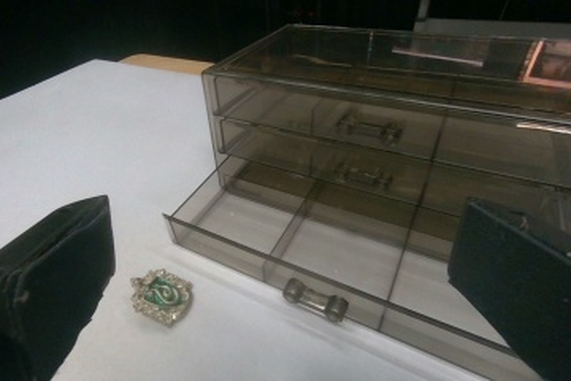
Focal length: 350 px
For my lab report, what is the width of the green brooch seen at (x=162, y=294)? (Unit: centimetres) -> 3.8 cm
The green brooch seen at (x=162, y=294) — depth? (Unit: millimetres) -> 211 mm
